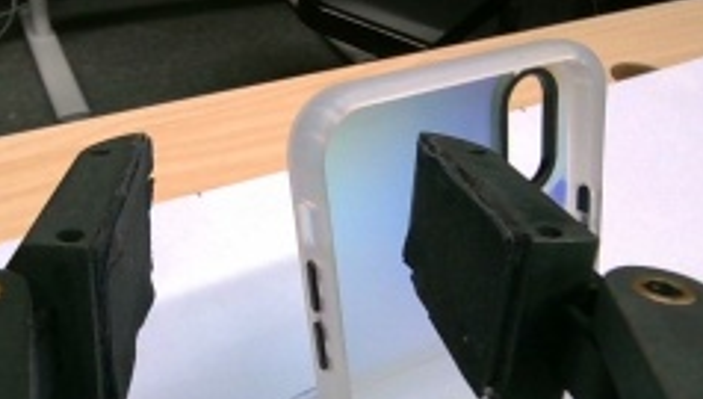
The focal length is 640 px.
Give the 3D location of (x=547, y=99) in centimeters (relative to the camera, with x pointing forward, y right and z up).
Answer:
(15.4, 4.3, 2.3)

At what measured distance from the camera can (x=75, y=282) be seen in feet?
0.24

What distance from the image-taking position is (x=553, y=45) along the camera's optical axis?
0.463ft

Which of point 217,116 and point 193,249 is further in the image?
point 217,116

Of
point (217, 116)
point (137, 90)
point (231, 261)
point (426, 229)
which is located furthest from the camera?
point (137, 90)

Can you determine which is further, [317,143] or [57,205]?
[317,143]

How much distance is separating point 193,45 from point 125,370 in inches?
64.50

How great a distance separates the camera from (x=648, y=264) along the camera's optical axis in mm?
309

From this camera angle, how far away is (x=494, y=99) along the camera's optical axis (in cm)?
13.7

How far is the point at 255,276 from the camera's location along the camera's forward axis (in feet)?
0.84

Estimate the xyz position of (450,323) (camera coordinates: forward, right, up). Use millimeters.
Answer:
(100, 14, -18)

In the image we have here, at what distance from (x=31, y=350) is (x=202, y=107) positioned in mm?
311

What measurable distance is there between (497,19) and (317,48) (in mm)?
941

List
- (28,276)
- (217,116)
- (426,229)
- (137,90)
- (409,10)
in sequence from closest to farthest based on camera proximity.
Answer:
(28,276)
(426,229)
(217,116)
(409,10)
(137,90)

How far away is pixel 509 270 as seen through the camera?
83 millimetres

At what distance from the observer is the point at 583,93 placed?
0.487 ft

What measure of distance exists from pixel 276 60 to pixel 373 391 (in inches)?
61.91

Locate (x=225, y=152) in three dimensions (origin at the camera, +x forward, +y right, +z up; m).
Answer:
(0.332, -0.066, 0.025)

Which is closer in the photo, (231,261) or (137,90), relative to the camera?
(231,261)

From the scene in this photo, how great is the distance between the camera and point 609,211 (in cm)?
33.0

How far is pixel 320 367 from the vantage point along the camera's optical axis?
0.13 m
